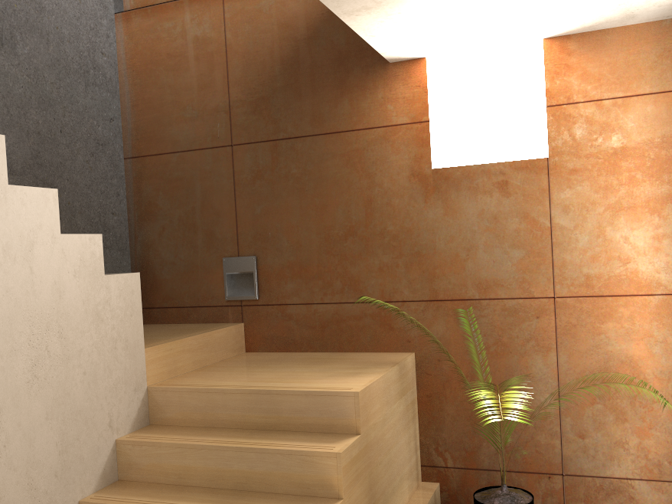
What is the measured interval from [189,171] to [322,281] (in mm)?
1109

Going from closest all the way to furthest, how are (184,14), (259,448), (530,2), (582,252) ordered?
(259,448) < (530,2) < (582,252) < (184,14)

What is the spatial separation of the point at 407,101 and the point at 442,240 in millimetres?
784

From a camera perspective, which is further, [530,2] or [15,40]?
[15,40]

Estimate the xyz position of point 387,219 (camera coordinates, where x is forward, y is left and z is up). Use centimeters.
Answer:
(379, -29, 18)

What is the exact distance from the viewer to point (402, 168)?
375 cm

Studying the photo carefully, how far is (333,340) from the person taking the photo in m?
3.91

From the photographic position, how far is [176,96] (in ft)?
13.9

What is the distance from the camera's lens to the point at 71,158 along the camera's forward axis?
392cm

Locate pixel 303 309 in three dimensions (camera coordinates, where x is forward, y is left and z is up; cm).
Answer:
(397, 19, -34)

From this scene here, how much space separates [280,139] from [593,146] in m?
1.71

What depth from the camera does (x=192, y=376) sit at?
338 cm

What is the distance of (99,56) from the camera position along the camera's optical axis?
4.21 metres

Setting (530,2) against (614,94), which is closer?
(530,2)

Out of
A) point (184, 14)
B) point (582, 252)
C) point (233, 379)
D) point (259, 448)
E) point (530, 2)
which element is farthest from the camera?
point (184, 14)

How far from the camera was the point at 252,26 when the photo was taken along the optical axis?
4042 millimetres

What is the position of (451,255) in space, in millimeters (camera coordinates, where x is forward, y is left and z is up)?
(3671, -620, -19)

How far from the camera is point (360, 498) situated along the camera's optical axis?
2.76 meters

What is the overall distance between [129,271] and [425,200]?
6.50ft

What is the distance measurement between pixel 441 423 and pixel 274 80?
7.15 feet

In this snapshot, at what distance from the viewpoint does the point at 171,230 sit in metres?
4.27

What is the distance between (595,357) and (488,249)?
2.49ft
